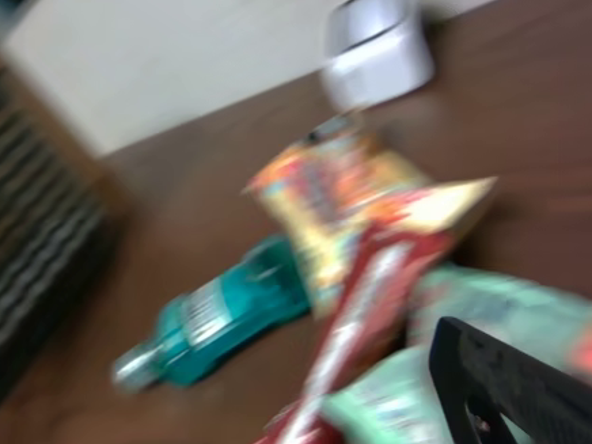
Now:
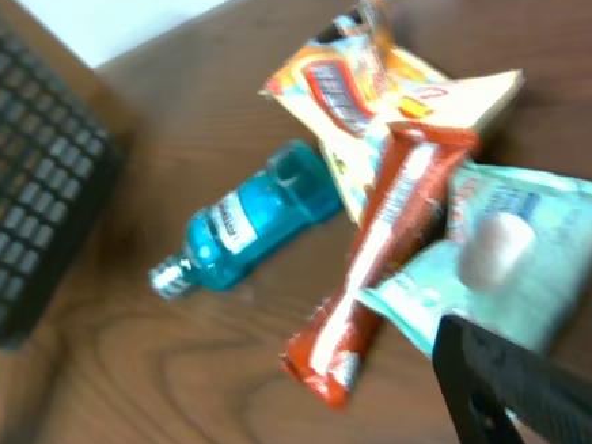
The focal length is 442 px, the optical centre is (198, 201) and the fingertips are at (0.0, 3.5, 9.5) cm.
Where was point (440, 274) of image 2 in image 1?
[403, 385]
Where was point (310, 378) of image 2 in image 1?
out of view
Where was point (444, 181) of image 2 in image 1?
[412, 284]
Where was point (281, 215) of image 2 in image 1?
[251, 310]
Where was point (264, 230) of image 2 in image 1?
[232, 325]
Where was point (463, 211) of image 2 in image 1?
[431, 316]
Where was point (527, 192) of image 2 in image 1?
[497, 300]
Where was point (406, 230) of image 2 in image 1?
[372, 333]
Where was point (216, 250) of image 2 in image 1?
[181, 344]
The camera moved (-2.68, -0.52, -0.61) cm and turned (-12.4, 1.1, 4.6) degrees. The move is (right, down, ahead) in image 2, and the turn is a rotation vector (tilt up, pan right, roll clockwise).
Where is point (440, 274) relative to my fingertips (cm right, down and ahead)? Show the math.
In image 1: (403, 385)
Lens distortion: small
With the camera's turn undone = (403, 385) rotated by (12.4, -1.1, -4.6) degrees = (391, 264)
Disparity in x = 391 - 440 = -49 px
Pixels from centre = 391 - 198 = 193 px
Depth = (focal length * move right - pixels from centre * move ahead) / disparity = (442 * (-2.68) - 193 * (-0.61)) / (-49) = (-1184.56 - (-117.73)) / (-49) = -1066.83 / (-49) = 21.8 cm
Right of the camera = (x - centre x) * depth / focal length = (440 - 198) * 21.8 / 442 = 11.9 cm
Down from the camera = (y - centre y) * depth / focal length = (274 - 201) * 21.8 / 442 = 3.6 cm
Offset = (right, down, depth) - fingertips = (11.9, 3.6, 21.8) - (0.0, 3.5, 9.5) = (11.9, 0.1, 12.3) cm
Between the fingers? no
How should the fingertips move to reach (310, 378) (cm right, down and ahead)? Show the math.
In image 1: out of view, so can't triangulate
Depth ~ 26.3 cm
Right of the camera = (x - centre x) * depth / focal length = (310 - 198) * 26.3 / 442 = 6.7 cm
Down from the camera = (y - centre y) * depth / focal length = (378 - 201) * 26.3 / 442 = 10.5 cm
Offset = (right, down, depth) - fingertips = (6.7, 10.5, 26.3) - (0.0, 3.5, 9.5) = (6.7, 7.0, 16.8) cm
Between the fingers? no
